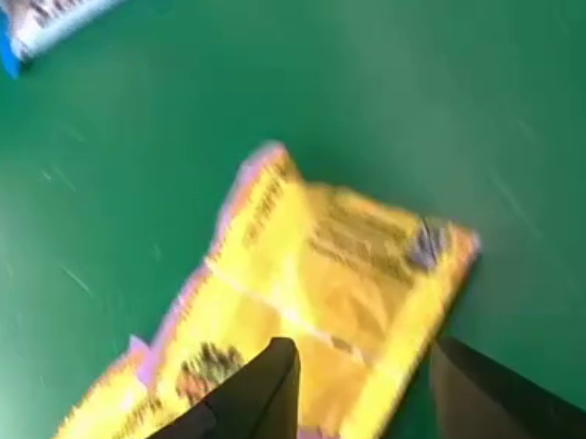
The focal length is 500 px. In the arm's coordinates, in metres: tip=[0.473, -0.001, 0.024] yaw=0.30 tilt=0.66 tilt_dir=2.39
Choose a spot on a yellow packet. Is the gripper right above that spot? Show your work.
Yellow packet: at (330, 271)
Going straight down, the gripper lands at: (395, 366)
Error right in the picture ~ -0.015 m
Error up in the picture ~ 0.025 m
Picture right, in the arm's axes = (cos(yaw), sin(yaw)) = (cos(0.30), sin(0.30)) = (0.955, 0.296)
Picture up, in the arm's axes = (-sin(yaw), cos(yaw)) = (-0.296, 0.955)
Move = error right * picture right + error up * picture up = -0.015 * (0.955, 0.296) + 0.025 * (-0.296, 0.955) = (-0.022, 0.019) m
Goal = tip + move = (0.473, -0.001) + (-0.022, 0.019) = (0.451, 0.018) m
Distance to move = sqrt((-0.022)**2 + 0.019**2) = 0.029 m
Lined up (within 0.02 m)? 0.029 >= 0.02, so no
